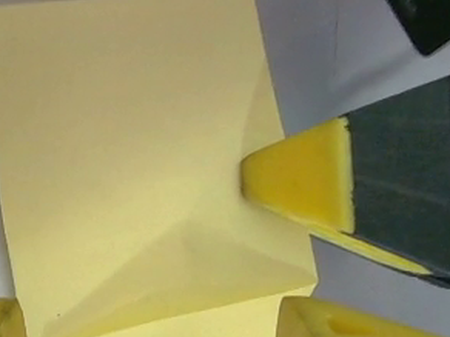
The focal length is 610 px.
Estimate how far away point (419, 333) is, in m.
0.08
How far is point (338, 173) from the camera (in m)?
0.18
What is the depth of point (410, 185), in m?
0.17
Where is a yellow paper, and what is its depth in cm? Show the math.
Location: (128, 103)
Opposite edges: (10, 253), (263, 212)
Apparent size = √((263 - 10)² + (253 - 212)²) = 256 px
Physical size ≈ 8.2 cm
Distance = focal length × physical size / apparent size = 610 × 8.2 / 256 = 19.5 cm
